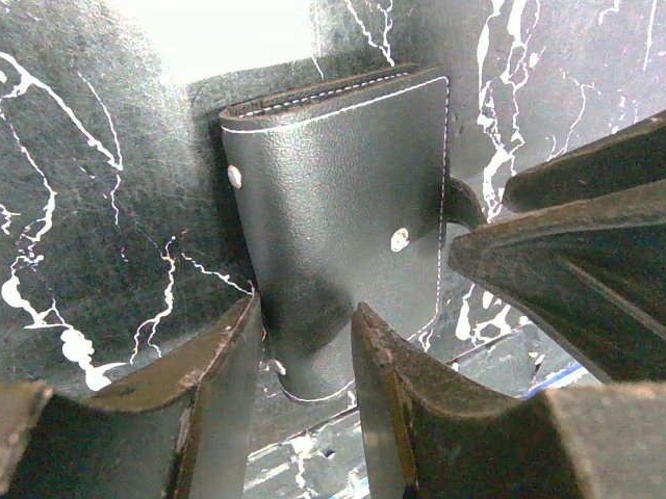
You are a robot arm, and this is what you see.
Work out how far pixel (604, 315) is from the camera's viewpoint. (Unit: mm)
120 mm
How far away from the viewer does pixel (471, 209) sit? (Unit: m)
0.161 m
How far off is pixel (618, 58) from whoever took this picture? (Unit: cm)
19.5 cm
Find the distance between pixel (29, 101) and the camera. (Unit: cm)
10.4 cm
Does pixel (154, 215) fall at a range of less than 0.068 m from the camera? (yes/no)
no
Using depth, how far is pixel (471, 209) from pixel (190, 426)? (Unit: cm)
12.6 cm
